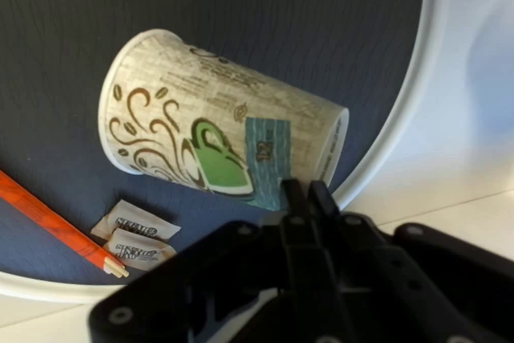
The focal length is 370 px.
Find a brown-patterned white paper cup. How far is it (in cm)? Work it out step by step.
Position in the image: (216, 109)
Edges: (202, 190), (237, 64)
Size in pixels = √((237 − 202)² + (190 − 64)²) = 131 px
Physical size ≈ 6.3 cm
Depth = focal length × physical size / size in pixels = 370 × 6.3 / 131 = 17.8 cm
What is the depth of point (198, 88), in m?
0.170
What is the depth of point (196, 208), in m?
0.327
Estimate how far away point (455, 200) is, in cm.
43.4
